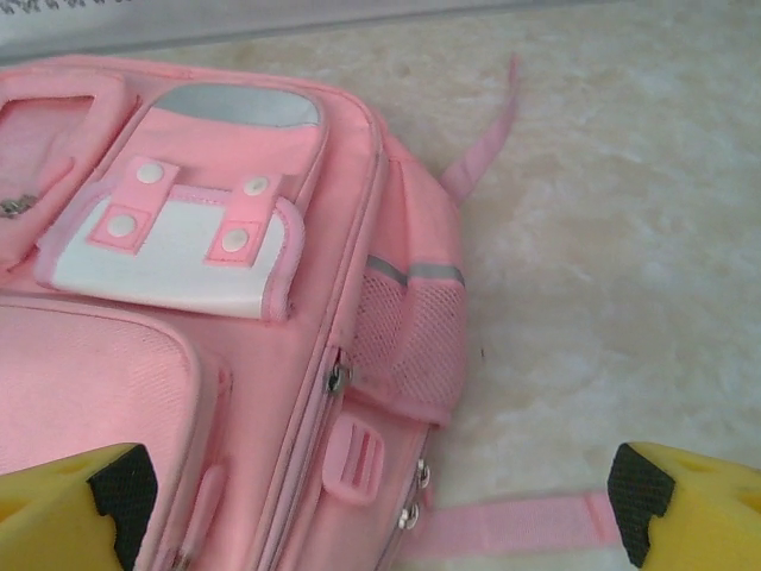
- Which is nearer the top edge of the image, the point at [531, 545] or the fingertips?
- The fingertips
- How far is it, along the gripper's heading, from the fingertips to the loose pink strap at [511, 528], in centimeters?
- 10.8 cm
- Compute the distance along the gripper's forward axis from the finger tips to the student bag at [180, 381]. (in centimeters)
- 7.7 cm
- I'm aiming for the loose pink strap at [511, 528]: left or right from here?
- Right
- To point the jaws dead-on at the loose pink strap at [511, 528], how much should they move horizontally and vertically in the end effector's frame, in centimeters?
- 7.4 cm to the right, then 16.2 cm down
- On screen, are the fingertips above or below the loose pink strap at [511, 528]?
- Above
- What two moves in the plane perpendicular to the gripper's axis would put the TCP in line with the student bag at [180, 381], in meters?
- 0.077 m to the left, then 0.036 m down
